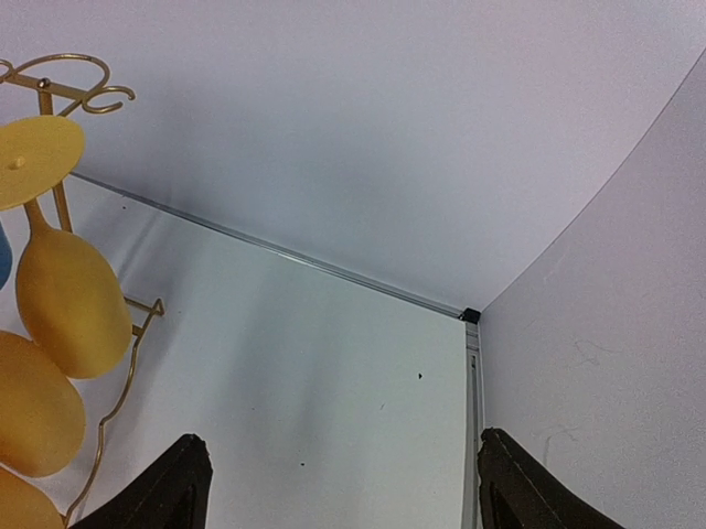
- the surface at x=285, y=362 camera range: 48.2 cm.
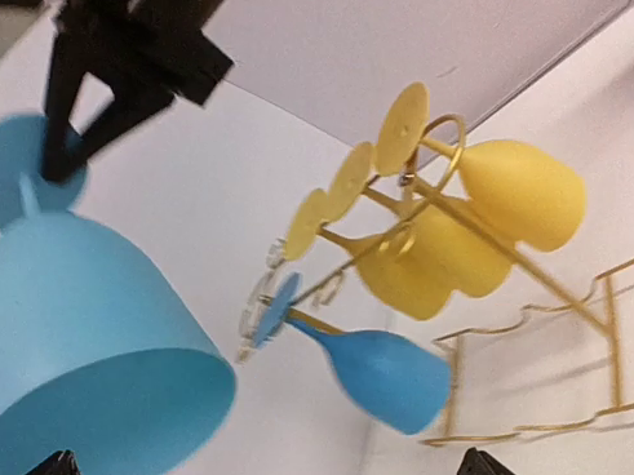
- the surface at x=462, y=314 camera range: 65.4 cm.
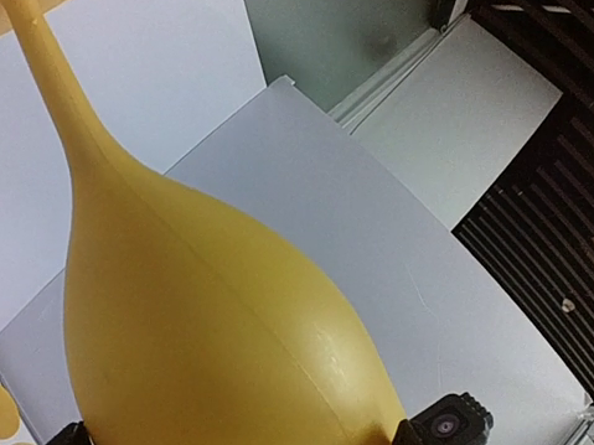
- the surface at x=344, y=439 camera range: 8.2 cm.
